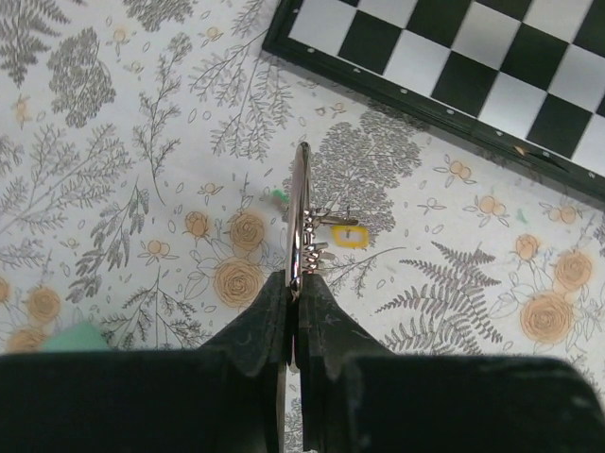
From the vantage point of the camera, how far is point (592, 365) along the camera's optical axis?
0.31 metres

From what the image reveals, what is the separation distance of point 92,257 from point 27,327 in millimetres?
81

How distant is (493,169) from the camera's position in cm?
30.2

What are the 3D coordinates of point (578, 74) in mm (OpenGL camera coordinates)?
(189, 105, -275)

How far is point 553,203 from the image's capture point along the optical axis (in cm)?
30.1

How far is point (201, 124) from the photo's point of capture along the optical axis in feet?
1.02

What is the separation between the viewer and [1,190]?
32.1 centimetres

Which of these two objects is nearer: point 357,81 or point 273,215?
point 357,81

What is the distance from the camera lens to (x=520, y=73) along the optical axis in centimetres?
27.7

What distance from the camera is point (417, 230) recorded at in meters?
0.31

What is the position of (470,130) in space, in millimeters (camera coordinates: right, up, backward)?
(117, 67, -281)

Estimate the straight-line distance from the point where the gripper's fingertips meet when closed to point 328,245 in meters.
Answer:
0.16

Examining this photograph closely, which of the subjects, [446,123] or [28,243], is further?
[28,243]

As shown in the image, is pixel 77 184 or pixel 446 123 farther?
pixel 77 184

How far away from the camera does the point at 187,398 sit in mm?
31

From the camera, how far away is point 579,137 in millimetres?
278

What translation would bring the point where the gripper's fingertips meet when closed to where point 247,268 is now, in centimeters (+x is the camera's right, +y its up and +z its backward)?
(-4.2, -1.2, -16.6)

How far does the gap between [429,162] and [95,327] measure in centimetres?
29.1

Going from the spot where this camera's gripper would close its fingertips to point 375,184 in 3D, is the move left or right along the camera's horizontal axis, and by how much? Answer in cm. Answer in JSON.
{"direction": "right", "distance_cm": 5.6}

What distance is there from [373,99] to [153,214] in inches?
7.46

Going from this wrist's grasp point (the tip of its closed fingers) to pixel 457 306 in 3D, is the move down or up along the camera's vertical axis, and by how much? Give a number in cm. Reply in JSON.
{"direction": "down", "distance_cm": 4.1}

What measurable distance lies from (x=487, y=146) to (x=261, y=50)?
179 millimetres

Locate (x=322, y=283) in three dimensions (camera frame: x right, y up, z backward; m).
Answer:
(0.006, -0.018, -0.127)

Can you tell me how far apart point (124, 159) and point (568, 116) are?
325mm

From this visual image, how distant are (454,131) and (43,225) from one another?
1.049ft
